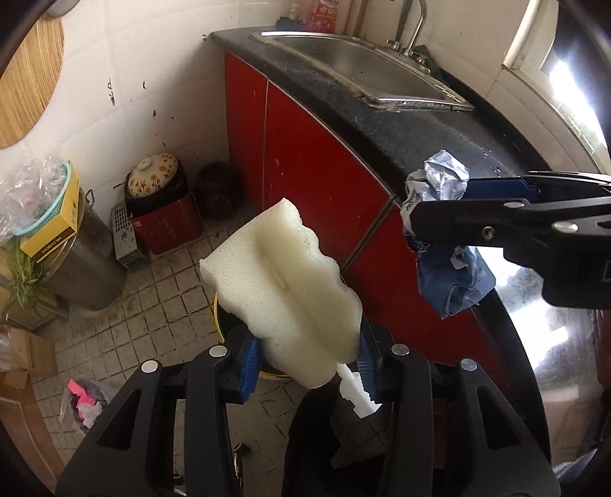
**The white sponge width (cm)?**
4.6

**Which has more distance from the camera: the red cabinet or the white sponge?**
red cabinet

